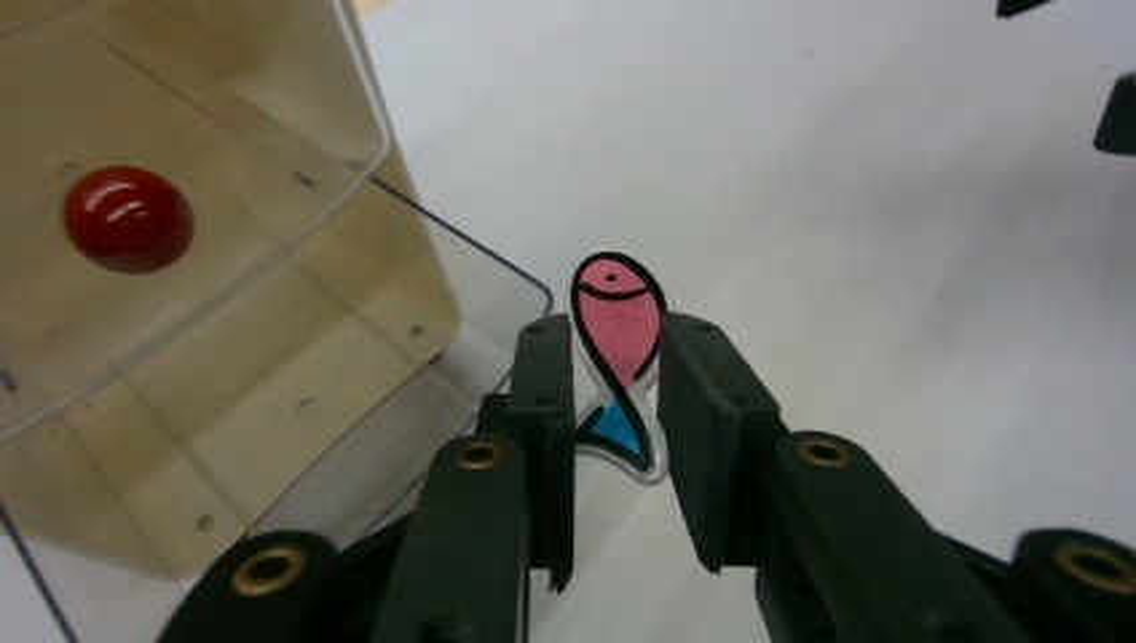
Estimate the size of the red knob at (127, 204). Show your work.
Actual span ~ 1.7 cm
Edges: (127, 167), (127, 271)
Apparent span = 271 - 167 = 104 px
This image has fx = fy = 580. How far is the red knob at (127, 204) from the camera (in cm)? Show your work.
Distance from the camera = focal length * actual span / apparent span = 580 * 1.7 / 104 = 9.5 cm
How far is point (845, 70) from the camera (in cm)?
32.8
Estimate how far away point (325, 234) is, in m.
0.251
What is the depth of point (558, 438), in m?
0.074
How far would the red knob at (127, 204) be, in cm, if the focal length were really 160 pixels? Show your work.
Distance from the camera = focal length * actual span / apparent span = 160 * 1.7 / 104 = 2.6 cm
